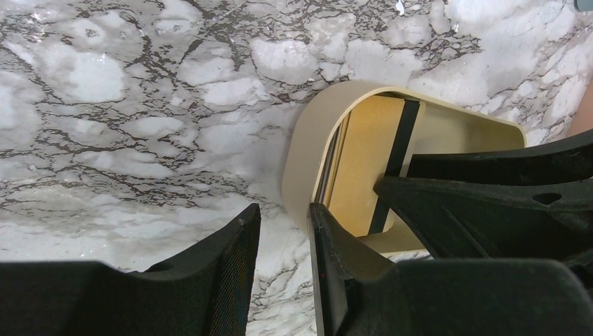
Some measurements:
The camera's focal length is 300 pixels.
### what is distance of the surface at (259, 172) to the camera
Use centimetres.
18.2 cm

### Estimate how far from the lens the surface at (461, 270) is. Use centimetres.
3.3 cm

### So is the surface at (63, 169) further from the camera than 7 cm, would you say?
Yes

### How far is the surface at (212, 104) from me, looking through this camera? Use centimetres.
15.6 cm

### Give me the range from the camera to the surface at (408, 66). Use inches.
8.1 in

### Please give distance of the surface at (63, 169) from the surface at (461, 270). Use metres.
0.162 m

